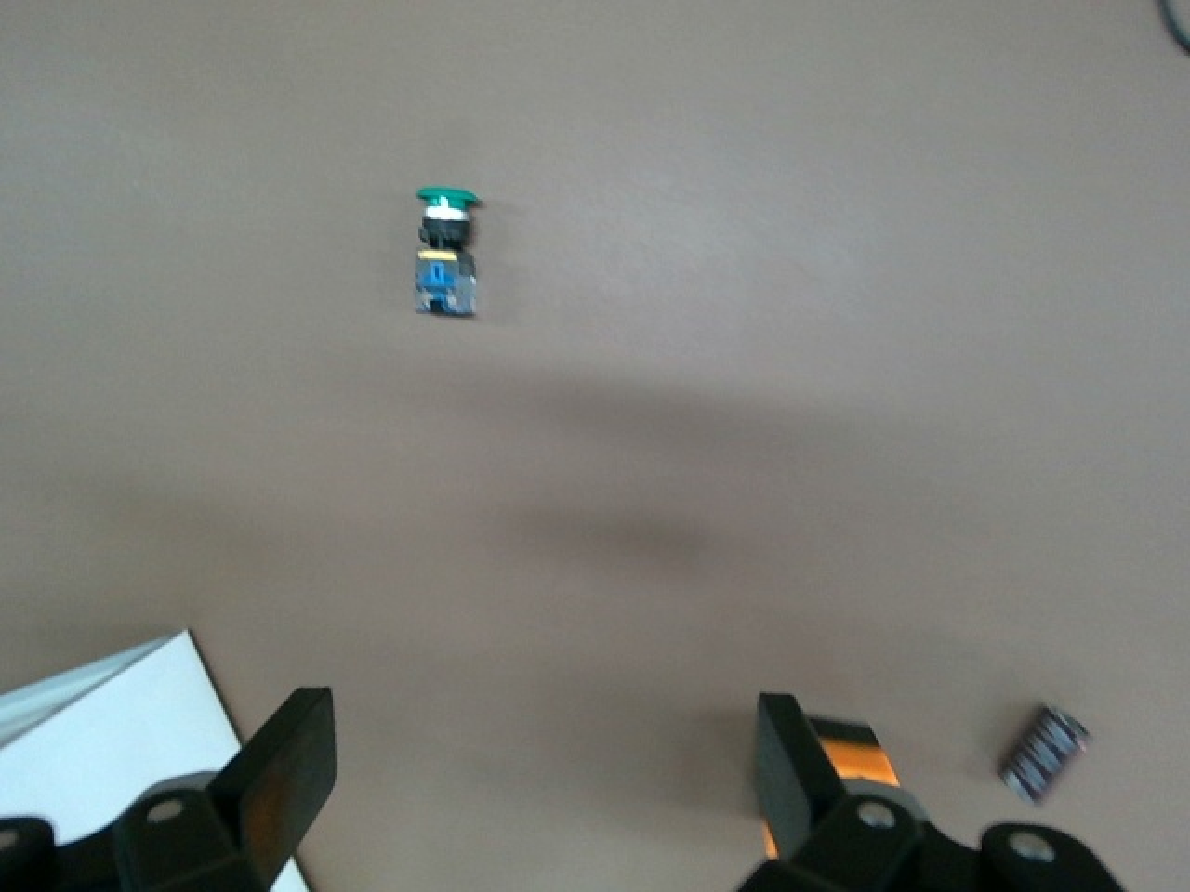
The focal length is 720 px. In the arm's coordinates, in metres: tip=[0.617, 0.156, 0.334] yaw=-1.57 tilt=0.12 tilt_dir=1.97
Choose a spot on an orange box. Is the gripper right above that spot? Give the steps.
Orange box: at (859, 759)
Where the gripper would land: (633, 454)
Offset right in the picture ≈ 0.154 m
Offset up in the picture ≈ -0.203 m
Picture right, in the arm's axes = (cos(yaw), sin(yaw)) = (cos(-1.57), sin(-1.57)) = (0.001, -1.000)
Picture up, in the arm's axes = (-sin(yaw), cos(yaw)) = (1.000, 0.001)
Move = offset right · picture right + offset up · picture up = 0.154 · (0.001, -1.000) + (-0.203) · (1.000, 0.001) = (-0.203, -0.154) m
New position = tip + move = (0.617, 0.156) + (-0.203, -0.154) = (0.414, 0.002) m
Distance to move = √((-0.203)² + (-0.154)²) = 0.255 m
Lined up (within 0.02 m)? 0.255 ≥ 0.02, so no
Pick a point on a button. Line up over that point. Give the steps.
Button: at (443, 251)
Where the gripper would land: (633, 454)
Offset right in the picture ≈ -0.117 m
Offset up in the picture ≈ 0.137 m
Picture right, in the arm's axes = (cos(yaw), sin(yaw)) = (cos(-1.57), sin(-1.57)) = (0.001, -1.000)
Picture up, in the arm's axes = (-sin(yaw), cos(yaw)) = (1.000, 0.001)
Move = offset right · picture right + offset up · picture up = -0.117 · (0.001, -1.000) + 0.137 · (1.000, 0.001) = (0.137, 0.117) m
New position = tip + move = (0.617, 0.156) + (0.137, 0.117) = (0.754, 0.273) m
Distance to move = √(0.137² + 0.117²) = 0.180 m
Lined up to begin with (within 0.02 m)? 0.180 ≥ 0.02, so no
